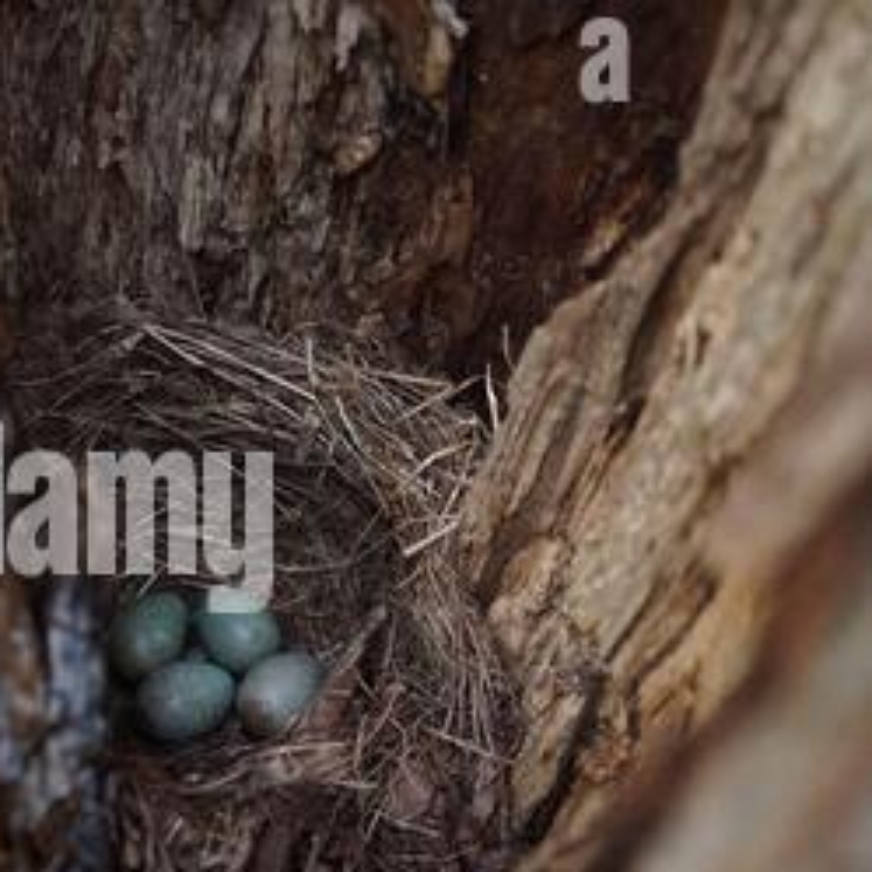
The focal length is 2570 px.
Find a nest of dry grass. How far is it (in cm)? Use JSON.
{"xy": [383, 635], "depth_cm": 72.2}
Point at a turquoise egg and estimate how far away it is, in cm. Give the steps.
Location: (183, 702)
Opposite edges: (138, 712), (232, 684)
Span in the image = sqrt((232 - 138)^2 + (712 - 684)^2) = 98 px
True span ≈ 2.8 cm
Depth = focal length * true span / span in the image = 2570 * 2.8 / 98 = 73.4 cm
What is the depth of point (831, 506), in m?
0.515
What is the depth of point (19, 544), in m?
0.578
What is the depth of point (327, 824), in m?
0.666
